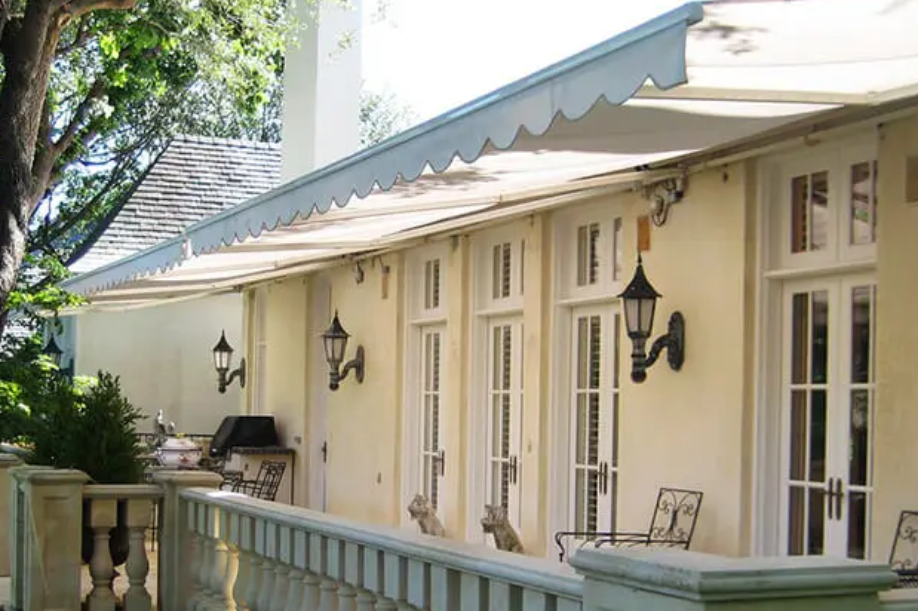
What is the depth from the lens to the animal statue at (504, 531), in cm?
991.4
